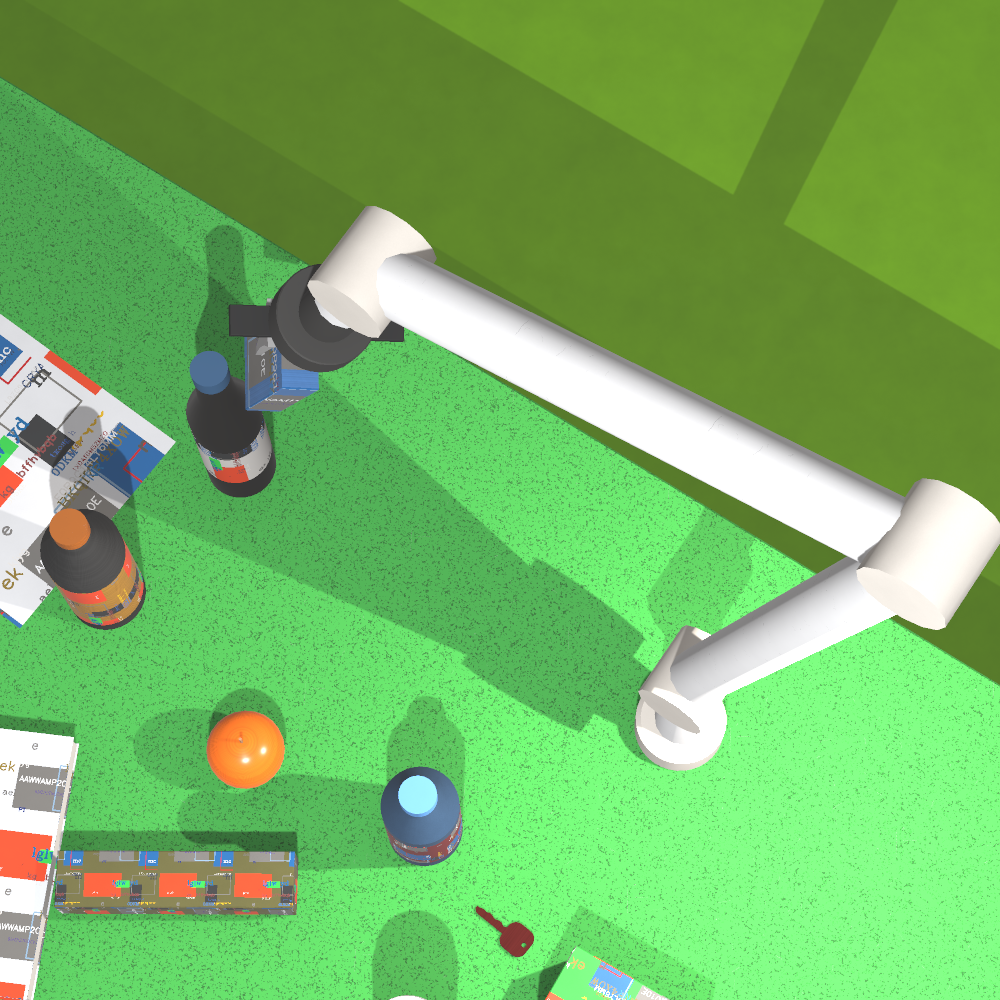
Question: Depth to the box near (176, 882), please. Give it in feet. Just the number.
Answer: 6.5

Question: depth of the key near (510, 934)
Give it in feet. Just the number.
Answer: 6.6

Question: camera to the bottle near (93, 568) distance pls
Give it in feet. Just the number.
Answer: 6.5

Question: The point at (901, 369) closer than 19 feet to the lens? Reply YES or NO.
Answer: YES.

